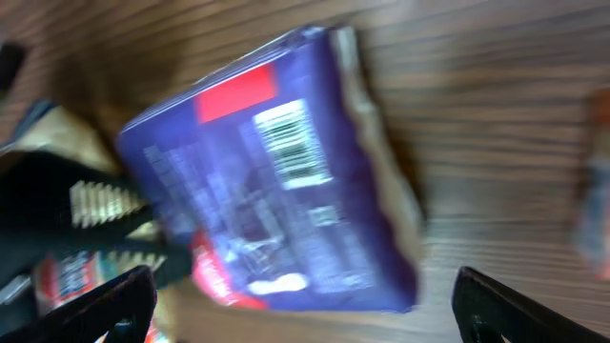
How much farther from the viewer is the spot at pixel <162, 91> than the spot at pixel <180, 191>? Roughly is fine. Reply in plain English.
5cm more distance.
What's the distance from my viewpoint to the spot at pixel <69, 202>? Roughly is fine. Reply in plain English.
Maybe 18cm.
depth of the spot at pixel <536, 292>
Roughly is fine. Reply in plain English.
Its depth is about 16cm.
